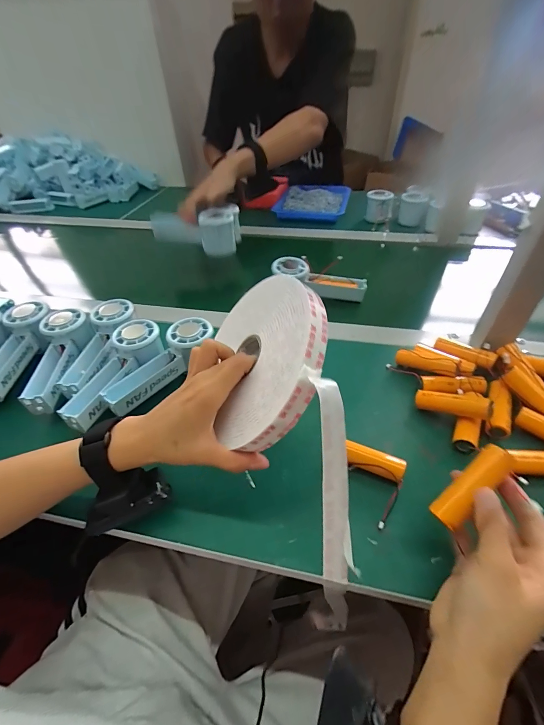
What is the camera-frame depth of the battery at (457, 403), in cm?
34.9
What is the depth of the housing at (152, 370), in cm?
39.7
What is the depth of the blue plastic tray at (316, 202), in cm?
85.5
